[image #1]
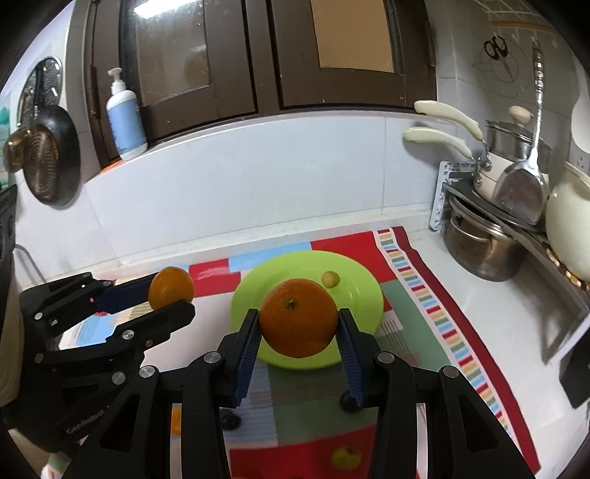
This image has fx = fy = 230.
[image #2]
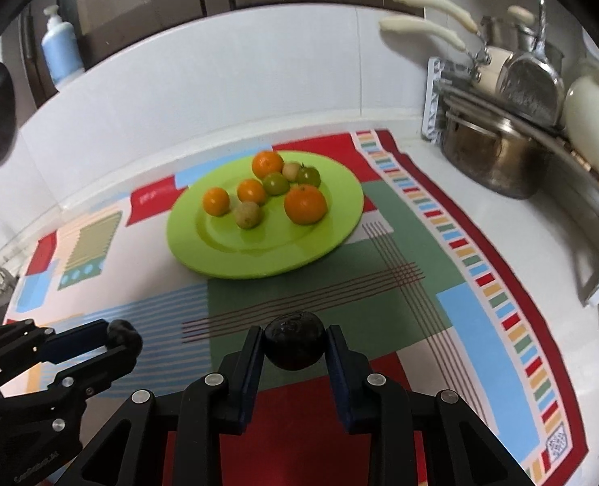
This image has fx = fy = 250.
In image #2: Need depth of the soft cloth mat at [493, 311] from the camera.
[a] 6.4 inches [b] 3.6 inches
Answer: a
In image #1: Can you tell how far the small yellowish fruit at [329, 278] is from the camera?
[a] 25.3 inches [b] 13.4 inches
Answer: b
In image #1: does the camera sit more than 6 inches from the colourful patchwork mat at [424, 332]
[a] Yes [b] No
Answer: a
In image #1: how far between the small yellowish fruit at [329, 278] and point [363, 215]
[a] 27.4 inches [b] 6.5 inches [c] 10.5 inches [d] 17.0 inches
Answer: b
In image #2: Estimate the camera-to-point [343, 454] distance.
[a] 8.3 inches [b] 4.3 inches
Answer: b
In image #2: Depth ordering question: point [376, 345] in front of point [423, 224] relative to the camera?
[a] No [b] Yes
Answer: b
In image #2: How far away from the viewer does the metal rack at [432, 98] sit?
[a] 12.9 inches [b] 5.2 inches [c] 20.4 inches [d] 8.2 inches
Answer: a
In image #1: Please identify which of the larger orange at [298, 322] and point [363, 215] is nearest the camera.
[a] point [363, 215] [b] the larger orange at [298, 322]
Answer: b
